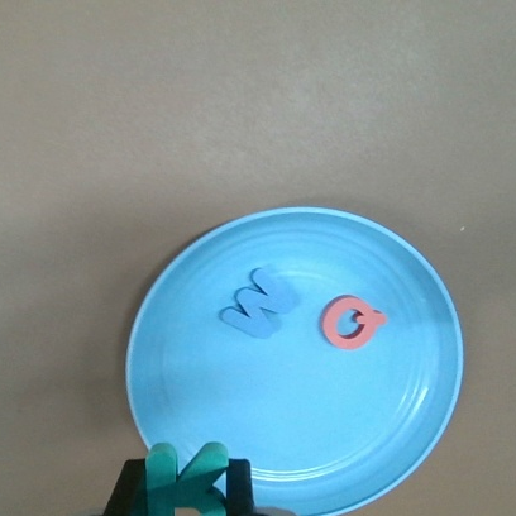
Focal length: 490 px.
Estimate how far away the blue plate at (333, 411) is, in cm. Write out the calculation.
Actual size ≈ 19.4 cm
Opposite edges: (158, 279), (443, 430)
Size in the image = √((443 - 158)² + (430 - 279)²) = 323 px
Depth = focal length × actual size / size in the image = 490 × 19.4 / 323 = 29.4 cm
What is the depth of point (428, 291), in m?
0.282
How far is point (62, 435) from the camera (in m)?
0.319
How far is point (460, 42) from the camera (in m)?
0.267
